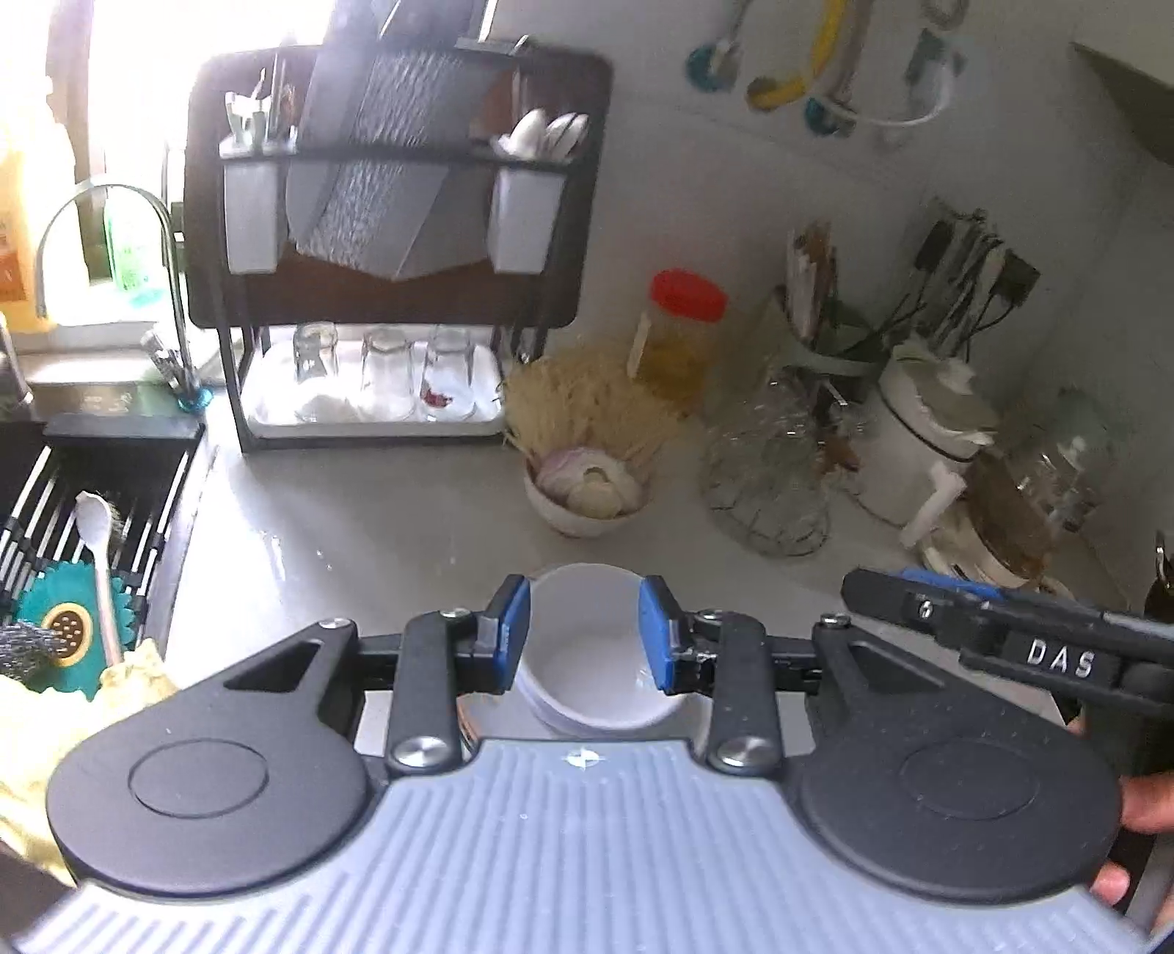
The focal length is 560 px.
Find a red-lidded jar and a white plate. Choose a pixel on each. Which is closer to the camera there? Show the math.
Red-lidded jar: at (683, 331), depth: about 59.8 cm
White plate: at (485, 723), depth: about 34.4 cm
Comparison: 34.4 < 59.8
Closer to the camera: white plate
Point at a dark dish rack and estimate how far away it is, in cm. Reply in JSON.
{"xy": [416, 154], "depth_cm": 34.3}
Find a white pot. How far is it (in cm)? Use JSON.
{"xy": [925, 441], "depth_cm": 56.4}
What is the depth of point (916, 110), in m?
0.512
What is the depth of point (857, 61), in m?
0.456
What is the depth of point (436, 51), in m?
0.291
